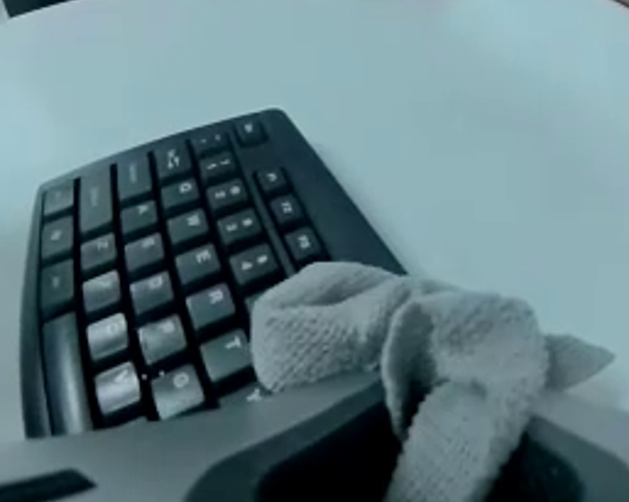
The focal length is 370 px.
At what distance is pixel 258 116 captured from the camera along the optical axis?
0.199 m

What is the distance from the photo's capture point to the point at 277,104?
0.773 ft

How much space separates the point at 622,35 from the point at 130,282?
0.413 m

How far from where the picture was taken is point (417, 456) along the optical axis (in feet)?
0.251

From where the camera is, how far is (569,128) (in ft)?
0.734

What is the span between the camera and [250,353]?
12.8 cm

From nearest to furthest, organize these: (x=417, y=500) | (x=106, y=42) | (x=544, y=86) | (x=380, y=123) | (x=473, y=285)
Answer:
1. (x=417, y=500)
2. (x=473, y=285)
3. (x=380, y=123)
4. (x=544, y=86)
5. (x=106, y=42)

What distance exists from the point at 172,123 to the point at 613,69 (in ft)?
1.251

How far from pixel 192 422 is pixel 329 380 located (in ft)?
0.121

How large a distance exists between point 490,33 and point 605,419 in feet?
1.312

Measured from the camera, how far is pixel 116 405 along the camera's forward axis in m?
0.121

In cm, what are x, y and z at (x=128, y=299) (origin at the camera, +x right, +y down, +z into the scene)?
(-7.2, 2.0, 14.7)

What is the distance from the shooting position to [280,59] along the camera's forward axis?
0.271m

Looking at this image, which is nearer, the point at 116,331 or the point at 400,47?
the point at 116,331

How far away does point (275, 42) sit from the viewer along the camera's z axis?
11.38 inches

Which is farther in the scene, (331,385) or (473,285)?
(473,285)

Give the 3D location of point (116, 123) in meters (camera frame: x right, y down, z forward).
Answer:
(-0.132, -0.076, 0.233)

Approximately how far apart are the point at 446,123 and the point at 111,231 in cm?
20.0

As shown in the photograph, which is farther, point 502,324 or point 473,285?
point 473,285

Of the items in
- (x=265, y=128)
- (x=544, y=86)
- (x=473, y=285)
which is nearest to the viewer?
(x=473, y=285)

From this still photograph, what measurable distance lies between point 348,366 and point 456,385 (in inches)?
1.34

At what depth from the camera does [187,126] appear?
0.739ft

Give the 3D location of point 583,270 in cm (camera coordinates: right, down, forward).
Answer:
(13.3, 1.4, 15.4)
